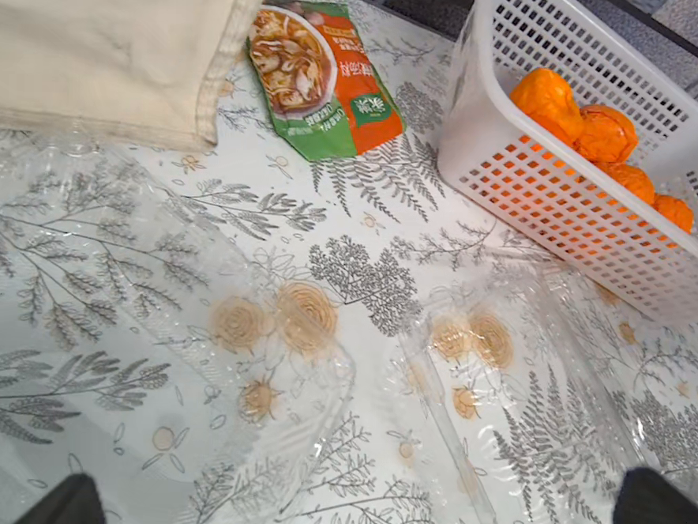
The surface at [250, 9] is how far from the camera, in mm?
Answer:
around 271 mm
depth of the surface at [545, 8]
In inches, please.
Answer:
around 20.2 in
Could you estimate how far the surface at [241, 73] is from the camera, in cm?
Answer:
around 37.4 cm
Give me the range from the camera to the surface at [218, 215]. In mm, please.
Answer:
around 313 mm
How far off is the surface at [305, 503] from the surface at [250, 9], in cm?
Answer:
around 23.5 cm
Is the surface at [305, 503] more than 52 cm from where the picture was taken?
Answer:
no
